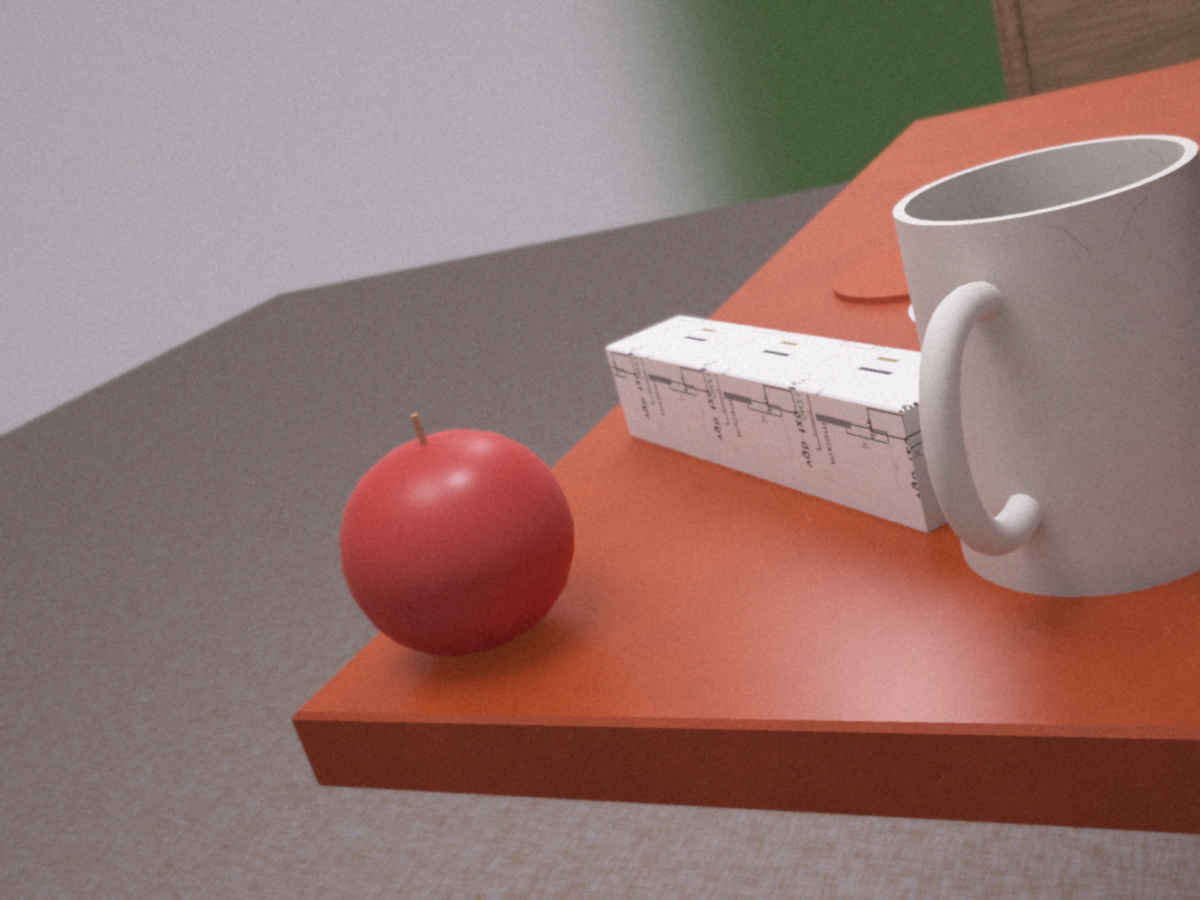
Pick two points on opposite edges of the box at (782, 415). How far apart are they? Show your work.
Real size ≈ 5.7 cm
Opposite edges: (762, 478), (809, 336)
Size in the image = √((809 − 762)² + (478 − 336)²) = 150 px
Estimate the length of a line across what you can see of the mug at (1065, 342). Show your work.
Real size ≈ 13.2 cm
Opposite edges: (1042, 150), (1097, 595)
Size in the image = √((1097 − 1042)² + (595 − 150)²) = 448 px
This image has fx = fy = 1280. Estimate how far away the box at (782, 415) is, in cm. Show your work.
Distance from the camera = focal length × real size / size in the image = 1280 × 5.7 / 150 = 48.6 cm
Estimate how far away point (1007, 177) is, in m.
0.38
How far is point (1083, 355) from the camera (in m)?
0.32
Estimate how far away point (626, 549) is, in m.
0.46
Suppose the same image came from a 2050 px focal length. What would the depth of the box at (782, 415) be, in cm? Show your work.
Distance from the camera = focal length × real size / size in the image = 2050 × 5.7 / 150 = 77.9 cm
